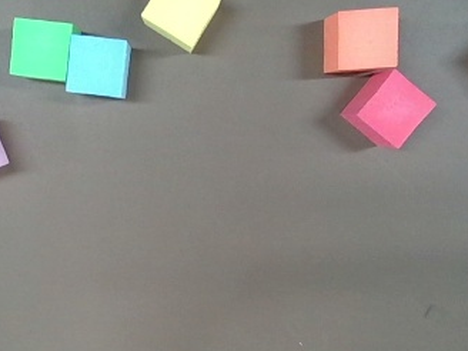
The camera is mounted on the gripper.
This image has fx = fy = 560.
The distance of the red block located at (388, 107) from the orange cube located at (360, 36) is about 81 millimetres.
The orange cube located at (360, 36) has a width of 74 millimetres.
Seen from the camera, the orange cube located at (360, 36) lies at a depth of 570 millimetres.
